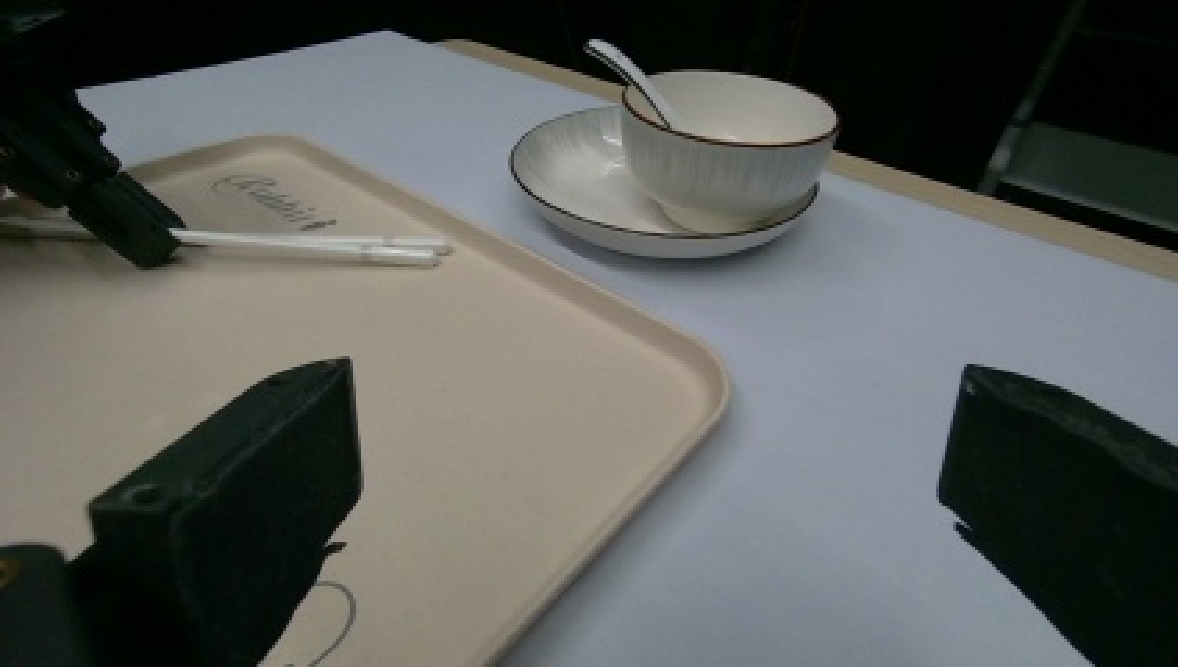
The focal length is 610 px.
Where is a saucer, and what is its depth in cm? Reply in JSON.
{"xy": [570, 173], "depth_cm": 38.2}
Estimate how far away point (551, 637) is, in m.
0.18
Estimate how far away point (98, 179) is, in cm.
28.6
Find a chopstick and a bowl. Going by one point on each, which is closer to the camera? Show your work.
Chopstick: pixel (395, 251), depth ≈ 31.4 cm
Bowl: pixel (729, 168), depth ≈ 28.4 cm
Compare the depths: 28.4 < 31.4
Closer: bowl
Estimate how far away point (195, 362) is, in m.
0.26
